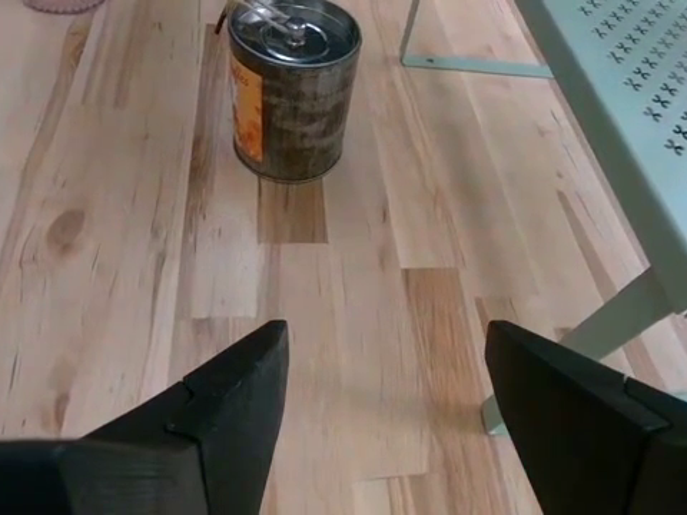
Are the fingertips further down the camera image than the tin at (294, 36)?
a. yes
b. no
a.
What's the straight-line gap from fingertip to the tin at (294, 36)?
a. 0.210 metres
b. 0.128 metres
a.
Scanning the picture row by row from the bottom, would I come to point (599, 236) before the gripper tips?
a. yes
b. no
b.
